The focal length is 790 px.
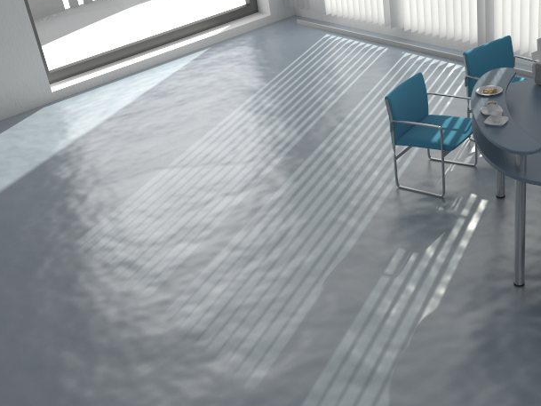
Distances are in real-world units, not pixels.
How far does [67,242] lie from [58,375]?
1550 mm

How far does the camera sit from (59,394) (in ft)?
14.2

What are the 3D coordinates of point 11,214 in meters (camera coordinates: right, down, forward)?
(-2.08, 0.09, 6.37)

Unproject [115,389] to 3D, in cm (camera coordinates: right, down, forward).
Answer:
(-85, 102, 429)

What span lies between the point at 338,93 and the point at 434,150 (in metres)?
1.64

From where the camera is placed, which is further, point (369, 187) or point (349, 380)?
point (369, 187)

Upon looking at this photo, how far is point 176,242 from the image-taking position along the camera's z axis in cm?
559

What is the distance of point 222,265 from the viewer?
5.23 m

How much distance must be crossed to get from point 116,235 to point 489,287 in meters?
2.71

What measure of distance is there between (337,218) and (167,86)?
364 centimetres

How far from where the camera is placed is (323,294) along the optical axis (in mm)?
4769

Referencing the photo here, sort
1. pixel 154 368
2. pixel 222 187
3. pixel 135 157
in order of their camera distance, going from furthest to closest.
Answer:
pixel 135 157 > pixel 222 187 > pixel 154 368

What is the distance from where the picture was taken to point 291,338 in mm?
4449

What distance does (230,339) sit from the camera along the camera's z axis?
14.8ft

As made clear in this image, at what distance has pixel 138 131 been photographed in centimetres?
752

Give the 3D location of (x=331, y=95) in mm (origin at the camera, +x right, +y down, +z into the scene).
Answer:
(590, -1032, 7603)

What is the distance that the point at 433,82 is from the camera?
752cm

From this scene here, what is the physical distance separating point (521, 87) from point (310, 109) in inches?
100

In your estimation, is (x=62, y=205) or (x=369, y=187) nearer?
(x=369, y=187)

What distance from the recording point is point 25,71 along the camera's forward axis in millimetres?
8378

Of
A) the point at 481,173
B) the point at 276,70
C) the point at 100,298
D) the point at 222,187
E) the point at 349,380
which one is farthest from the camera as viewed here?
the point at 276,70

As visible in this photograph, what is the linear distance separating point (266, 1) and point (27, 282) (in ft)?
18.8

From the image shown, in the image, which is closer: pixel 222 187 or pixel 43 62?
pixel 222 187
